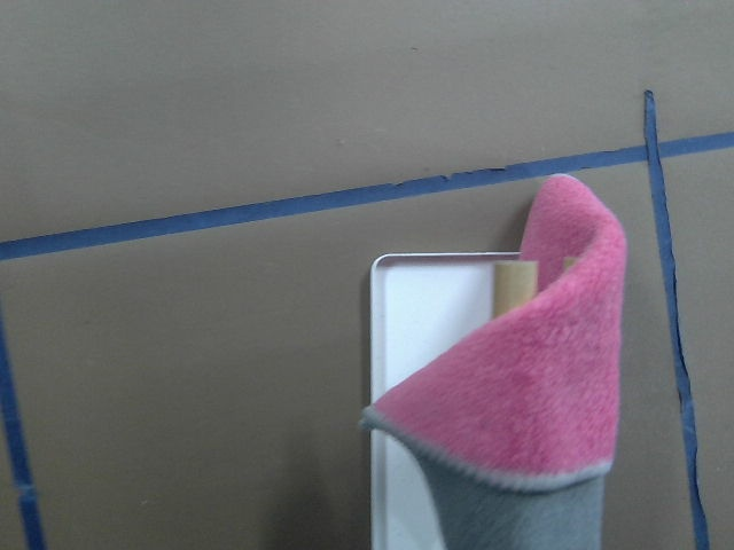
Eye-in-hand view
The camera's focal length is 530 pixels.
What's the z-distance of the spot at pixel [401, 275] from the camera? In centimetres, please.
32.2 cm
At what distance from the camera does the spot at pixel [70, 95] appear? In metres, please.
0.299 m
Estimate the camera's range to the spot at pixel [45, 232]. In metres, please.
0.299 m
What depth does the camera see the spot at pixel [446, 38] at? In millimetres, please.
321 mm
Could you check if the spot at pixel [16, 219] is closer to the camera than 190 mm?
no
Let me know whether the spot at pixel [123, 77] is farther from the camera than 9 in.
yes
